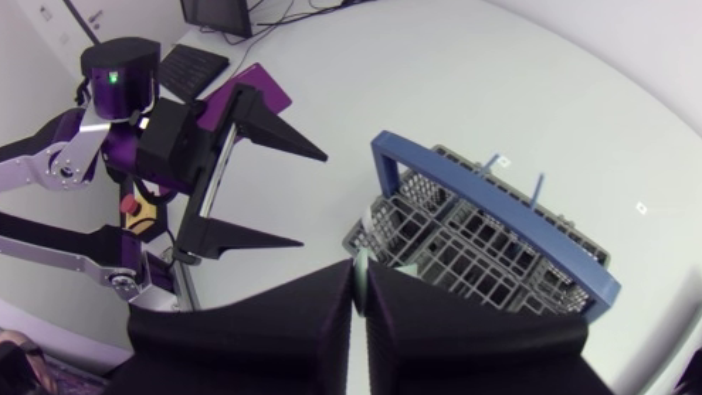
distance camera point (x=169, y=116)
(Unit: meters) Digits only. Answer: 0.189
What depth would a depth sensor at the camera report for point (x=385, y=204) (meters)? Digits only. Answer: 0.317
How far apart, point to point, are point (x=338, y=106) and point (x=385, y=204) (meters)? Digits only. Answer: 0.325
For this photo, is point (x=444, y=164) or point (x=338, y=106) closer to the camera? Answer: point (x=444, y=164)
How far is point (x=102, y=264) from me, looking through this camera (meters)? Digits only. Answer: 0.318
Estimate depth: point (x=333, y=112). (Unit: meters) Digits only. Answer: 0.580
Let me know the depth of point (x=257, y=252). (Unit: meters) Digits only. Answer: 0.470
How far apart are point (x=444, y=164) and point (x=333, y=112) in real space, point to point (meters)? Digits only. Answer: 0.409
